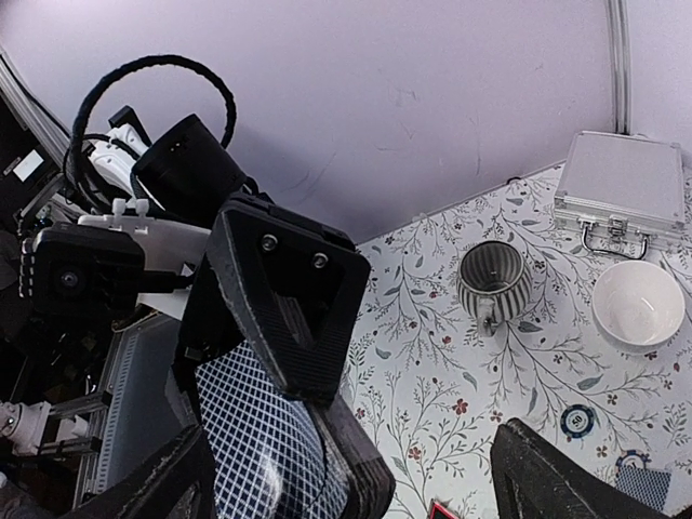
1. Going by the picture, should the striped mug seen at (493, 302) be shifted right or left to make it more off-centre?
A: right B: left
A
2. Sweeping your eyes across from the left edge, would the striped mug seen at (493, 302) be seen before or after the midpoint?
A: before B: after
B
